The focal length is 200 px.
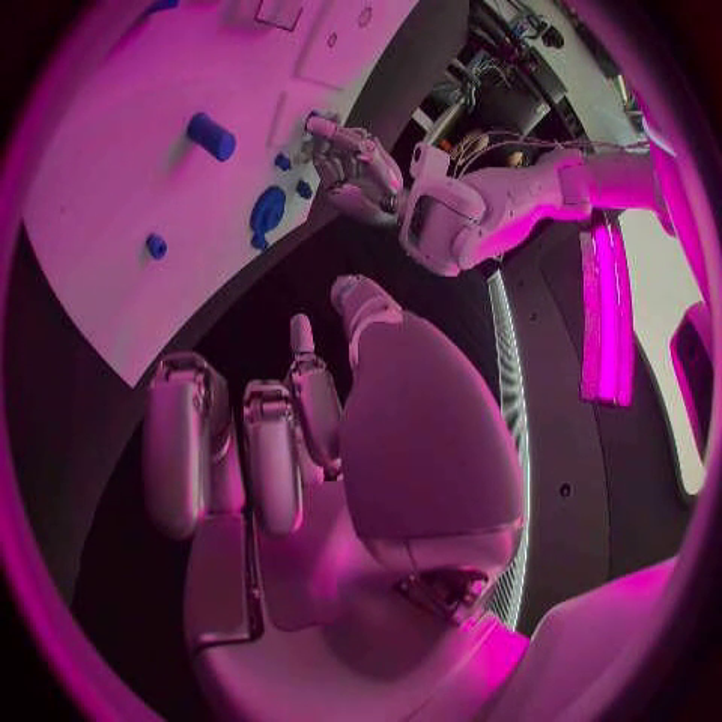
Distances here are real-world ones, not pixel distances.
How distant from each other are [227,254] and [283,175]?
4.61 inches

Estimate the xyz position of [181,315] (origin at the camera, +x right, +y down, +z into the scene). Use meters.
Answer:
(-0.222, -0.045, 0.198)

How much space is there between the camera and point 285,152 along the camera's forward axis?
194mm

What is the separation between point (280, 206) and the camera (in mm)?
249

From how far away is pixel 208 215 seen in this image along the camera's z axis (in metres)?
0.153

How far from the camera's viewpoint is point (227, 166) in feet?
0.443

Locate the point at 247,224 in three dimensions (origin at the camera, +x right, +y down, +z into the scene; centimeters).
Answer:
(-14.9, -14.7, 22.9)

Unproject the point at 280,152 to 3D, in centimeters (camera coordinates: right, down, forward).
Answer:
(-9.3, -20.1, 18.7)

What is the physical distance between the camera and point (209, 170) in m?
0.120

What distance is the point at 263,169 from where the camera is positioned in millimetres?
184

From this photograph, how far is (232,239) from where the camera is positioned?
22.0cm

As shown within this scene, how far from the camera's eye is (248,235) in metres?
0.250

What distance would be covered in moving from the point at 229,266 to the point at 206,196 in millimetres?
123

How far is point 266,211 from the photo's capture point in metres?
0.236
